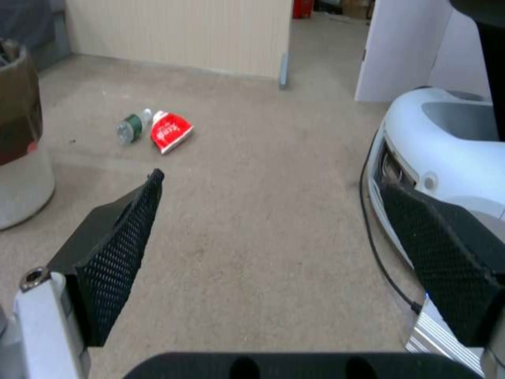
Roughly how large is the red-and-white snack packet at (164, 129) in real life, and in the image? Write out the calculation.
Real span ~ 13.2 cm
Edge pixels: (152, 139), (182, 118)
Span in the image = sqrt((182 - 152)**2 + (139 - 118)**2) = 37 px
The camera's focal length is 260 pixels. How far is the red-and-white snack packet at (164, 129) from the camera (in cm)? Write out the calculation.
Depth = focal length * real span / span in the image = 260 * 13.2 / 37 = 92.8 cm
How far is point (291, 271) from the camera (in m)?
0.568
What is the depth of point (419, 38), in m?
1.272
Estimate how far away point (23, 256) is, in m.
0.535
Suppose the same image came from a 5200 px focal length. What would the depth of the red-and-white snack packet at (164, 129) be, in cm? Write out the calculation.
Depth = focal length * real span / span in the image = 5200 * 13.2 / 37 = 1855.1 cm
